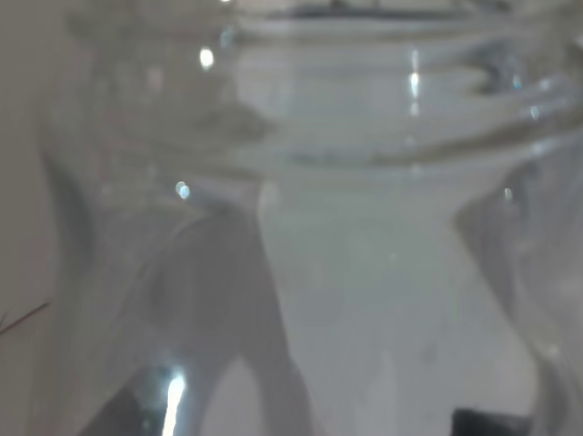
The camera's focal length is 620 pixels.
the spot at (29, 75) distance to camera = 290 millimeters.
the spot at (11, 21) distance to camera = 292 millimeters.
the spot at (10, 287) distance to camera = 278 millimeters.
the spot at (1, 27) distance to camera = 291 millimeters.
